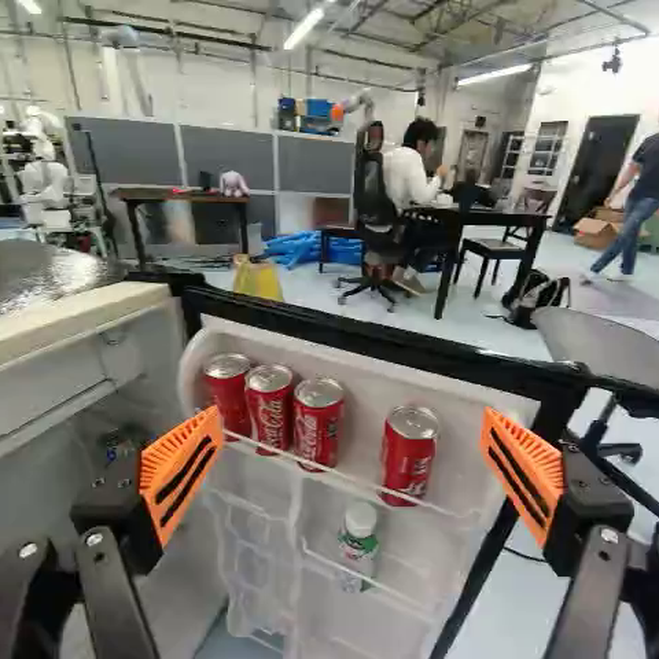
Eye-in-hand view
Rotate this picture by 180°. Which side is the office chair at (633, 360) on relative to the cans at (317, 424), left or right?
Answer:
Left
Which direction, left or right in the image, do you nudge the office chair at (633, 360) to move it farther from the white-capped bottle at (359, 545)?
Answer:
Right
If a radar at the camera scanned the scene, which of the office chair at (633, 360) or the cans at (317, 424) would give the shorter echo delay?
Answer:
The cans
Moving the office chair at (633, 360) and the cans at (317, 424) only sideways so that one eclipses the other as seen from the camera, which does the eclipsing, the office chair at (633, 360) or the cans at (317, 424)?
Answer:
The cans
